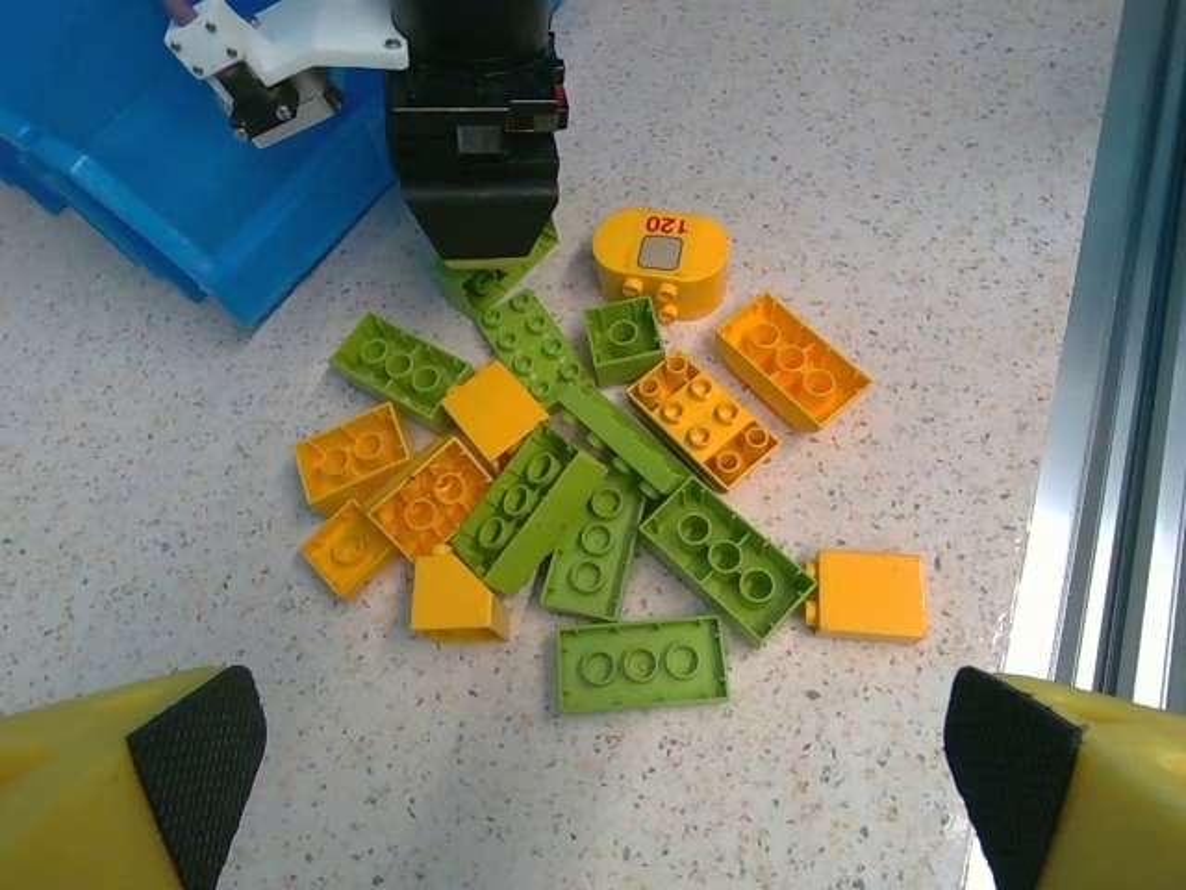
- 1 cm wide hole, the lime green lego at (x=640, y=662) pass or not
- no
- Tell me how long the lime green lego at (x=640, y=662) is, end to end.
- ~6.5 cm
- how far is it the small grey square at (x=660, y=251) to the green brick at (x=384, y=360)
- ~13.7 cm
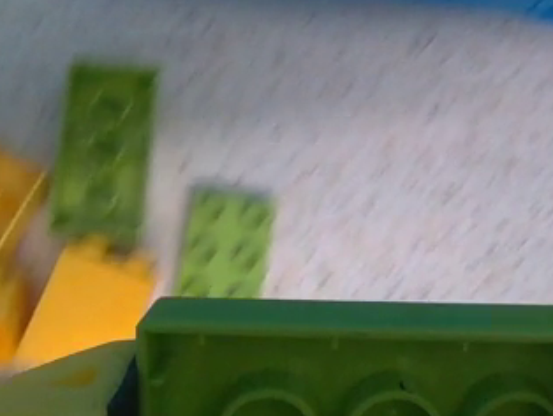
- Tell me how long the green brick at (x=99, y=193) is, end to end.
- ~6.1 cm
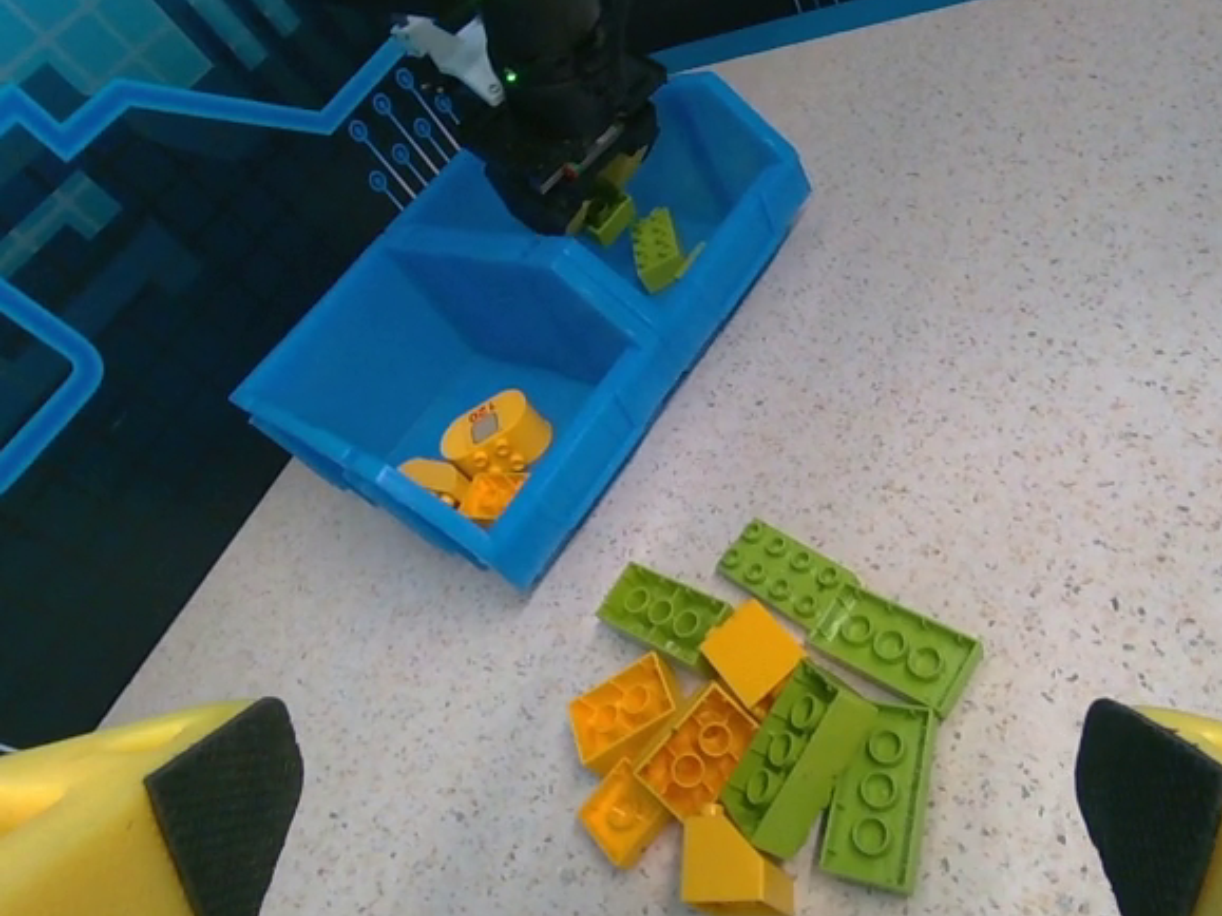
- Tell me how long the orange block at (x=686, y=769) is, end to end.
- ~4.8 cm
